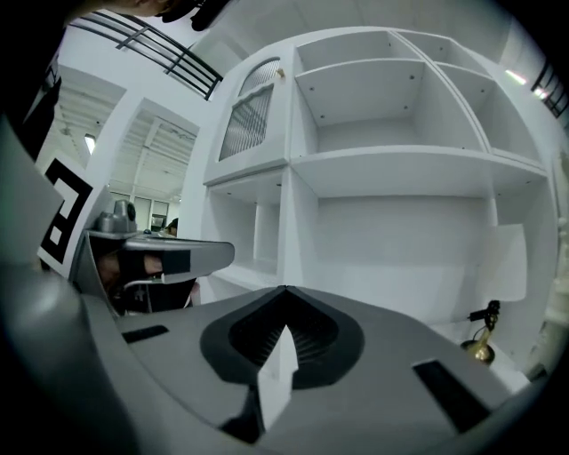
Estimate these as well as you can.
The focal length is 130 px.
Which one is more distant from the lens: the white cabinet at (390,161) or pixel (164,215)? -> pixel (164,215)
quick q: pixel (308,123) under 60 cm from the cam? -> yep
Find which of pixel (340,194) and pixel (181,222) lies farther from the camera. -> pixel (181,222)
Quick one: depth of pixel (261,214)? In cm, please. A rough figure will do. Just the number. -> 58
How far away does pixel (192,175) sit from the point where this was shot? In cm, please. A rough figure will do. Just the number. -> 107
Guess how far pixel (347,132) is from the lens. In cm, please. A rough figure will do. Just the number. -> 43
